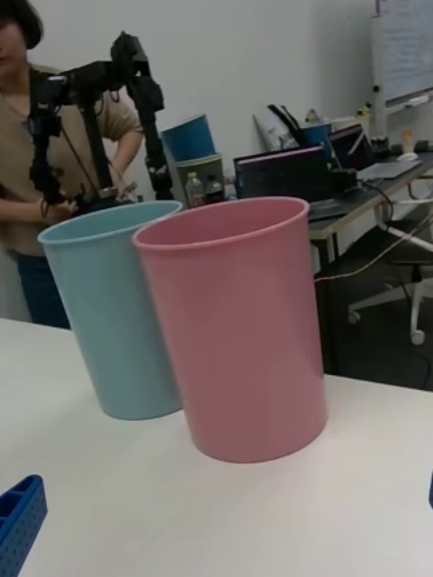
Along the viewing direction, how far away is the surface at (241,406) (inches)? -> It's roughly 18.4 inches from the lens.
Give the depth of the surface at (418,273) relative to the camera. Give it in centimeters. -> The camera is 230.8 centimeters from the surface at (418,273).
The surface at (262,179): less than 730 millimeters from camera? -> no
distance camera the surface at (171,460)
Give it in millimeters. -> Approximately 512 millimeters.
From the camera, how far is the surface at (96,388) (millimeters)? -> It's 608 millimeters away.
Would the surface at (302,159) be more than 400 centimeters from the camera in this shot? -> no
